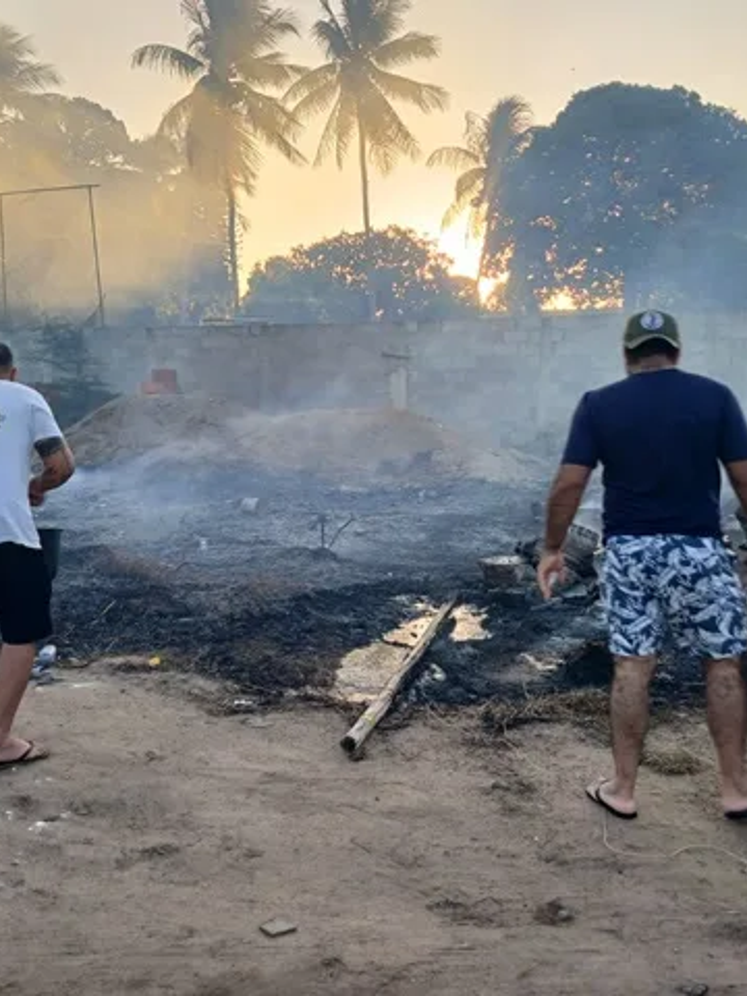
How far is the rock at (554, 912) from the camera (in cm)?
262.5
